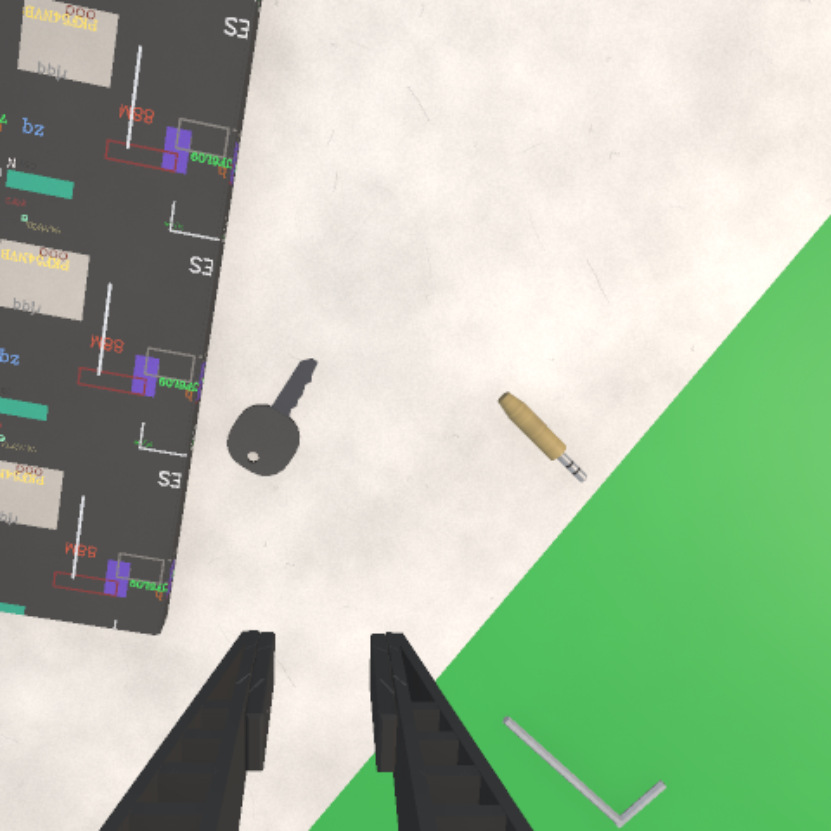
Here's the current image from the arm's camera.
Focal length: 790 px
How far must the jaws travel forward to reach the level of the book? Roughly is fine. Around 14 centimetres.
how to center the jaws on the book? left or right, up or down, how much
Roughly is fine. 10 centimetres left, 5 centimetres up.
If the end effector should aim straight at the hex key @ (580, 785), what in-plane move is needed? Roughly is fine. 10 centimetres right, 14 centimetres down.
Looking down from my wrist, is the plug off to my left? No.
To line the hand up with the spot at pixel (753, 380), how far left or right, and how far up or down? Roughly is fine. 15 centimetres right, 1 centimetre up.
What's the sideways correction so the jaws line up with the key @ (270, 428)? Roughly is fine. 2 centimetres left.
